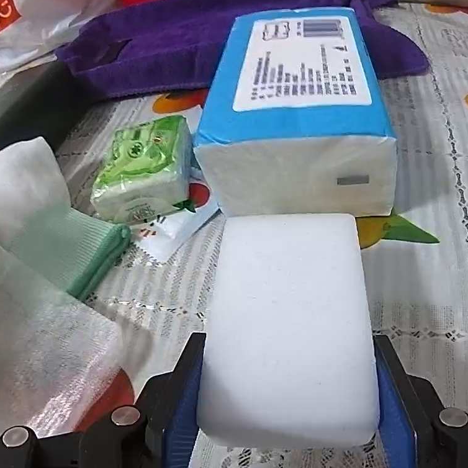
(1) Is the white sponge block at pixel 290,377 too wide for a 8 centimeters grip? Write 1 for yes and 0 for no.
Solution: 0
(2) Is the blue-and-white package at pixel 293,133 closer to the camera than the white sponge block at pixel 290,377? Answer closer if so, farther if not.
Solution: farther
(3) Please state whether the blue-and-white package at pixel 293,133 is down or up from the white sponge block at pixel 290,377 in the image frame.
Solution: up
